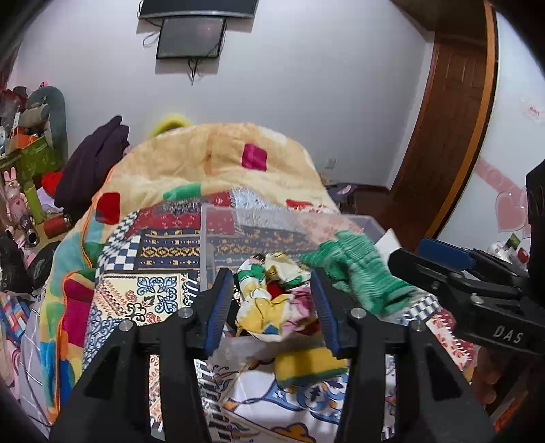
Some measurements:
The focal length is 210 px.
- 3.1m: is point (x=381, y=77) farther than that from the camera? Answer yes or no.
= No
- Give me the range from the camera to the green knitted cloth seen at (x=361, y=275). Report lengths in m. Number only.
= 0.160
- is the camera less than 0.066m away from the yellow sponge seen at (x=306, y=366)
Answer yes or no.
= No
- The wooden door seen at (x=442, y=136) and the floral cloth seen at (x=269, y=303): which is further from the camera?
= wooden door
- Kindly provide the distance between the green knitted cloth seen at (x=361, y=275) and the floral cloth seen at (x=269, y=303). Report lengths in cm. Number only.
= 8.1
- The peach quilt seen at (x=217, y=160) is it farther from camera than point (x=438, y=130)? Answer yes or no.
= No
